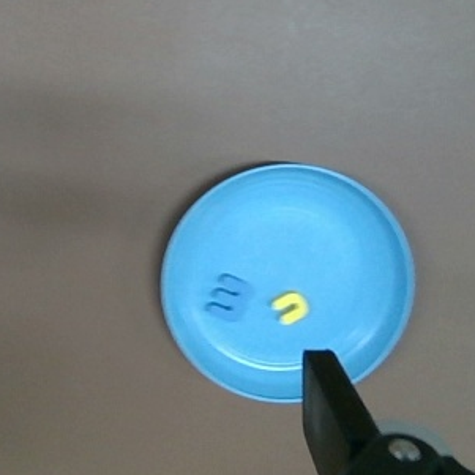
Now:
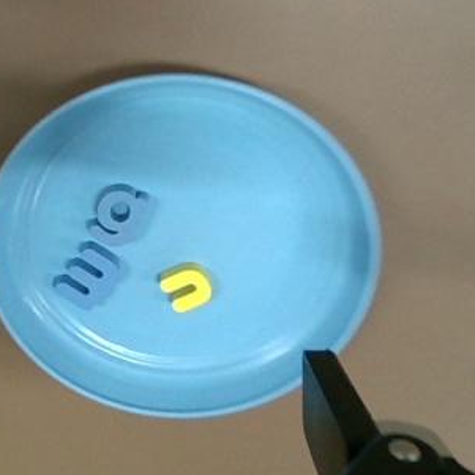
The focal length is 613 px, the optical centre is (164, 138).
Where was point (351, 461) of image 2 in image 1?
on the gripper
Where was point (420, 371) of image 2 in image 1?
[449, 369]
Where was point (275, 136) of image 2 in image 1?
[342, 203]
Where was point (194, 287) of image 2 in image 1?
[296, 306]
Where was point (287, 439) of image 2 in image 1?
hidden
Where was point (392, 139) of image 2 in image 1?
[412, 205]
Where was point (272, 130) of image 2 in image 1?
[340, 199]
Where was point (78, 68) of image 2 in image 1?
[223, 167]
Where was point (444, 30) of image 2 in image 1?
[435, 139]
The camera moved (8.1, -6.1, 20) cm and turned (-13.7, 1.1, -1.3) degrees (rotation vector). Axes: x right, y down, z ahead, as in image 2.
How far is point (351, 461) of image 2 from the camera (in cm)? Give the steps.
In image 1: it moves with the camera, so can't triangulate
Depth by eye: about 11.2 cm
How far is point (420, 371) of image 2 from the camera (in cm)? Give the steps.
In image 1: (449, 369)
Lens distortion: small
Corrected for the turn = (449, 369) rotated by (13.7, -1.1, 1.3) degrees = (415, 217)
Disparity in y = 217 - 371 = -154 px
Pixels from centre = 217 - 138 = 79 px
Depth = (focal length * move down - pixels from centre * move ahead) / disparity = (613 * (-6.1) - 79 * 20) / (-154) = (-3739.3 - 1580) / (-154) = -5319.3 / (-154) = 34.5 cm
